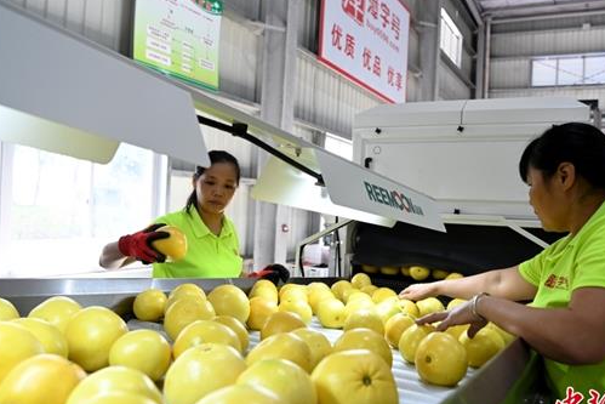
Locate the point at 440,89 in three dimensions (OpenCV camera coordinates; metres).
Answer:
(2.99, -2.44, 11.79)

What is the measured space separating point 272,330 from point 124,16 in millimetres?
3803

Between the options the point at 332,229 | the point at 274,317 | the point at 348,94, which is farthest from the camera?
the point at 348,94

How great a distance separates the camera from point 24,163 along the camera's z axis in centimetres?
396

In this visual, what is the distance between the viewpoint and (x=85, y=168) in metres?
4.43

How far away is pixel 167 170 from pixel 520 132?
10.2 ft

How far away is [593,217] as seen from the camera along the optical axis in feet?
4.56

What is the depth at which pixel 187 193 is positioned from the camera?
537 centimetres

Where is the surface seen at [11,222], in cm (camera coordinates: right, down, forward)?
(-201, 14, 387)

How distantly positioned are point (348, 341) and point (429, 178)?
2.27 metres

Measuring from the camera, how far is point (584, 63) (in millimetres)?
12916

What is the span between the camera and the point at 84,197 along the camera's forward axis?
4.45 meters

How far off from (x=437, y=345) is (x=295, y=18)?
5339mm

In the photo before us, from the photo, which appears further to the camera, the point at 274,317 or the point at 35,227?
the point at 35,227

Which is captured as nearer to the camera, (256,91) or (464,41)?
(256,91)

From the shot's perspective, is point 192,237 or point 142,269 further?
point 142,269

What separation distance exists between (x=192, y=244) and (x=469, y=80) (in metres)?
12.4

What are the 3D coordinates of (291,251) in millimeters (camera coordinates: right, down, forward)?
(-136, 630, 6918)

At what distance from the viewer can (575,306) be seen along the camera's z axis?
122 centimetres

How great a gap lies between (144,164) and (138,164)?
6 cm

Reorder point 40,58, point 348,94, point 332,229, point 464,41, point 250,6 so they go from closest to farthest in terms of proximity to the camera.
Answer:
point 40,58
point 332,229
point 250,6
point 348,94
point 464,41

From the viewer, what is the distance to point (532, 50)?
13357 millimetres

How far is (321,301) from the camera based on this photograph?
5.94 ft
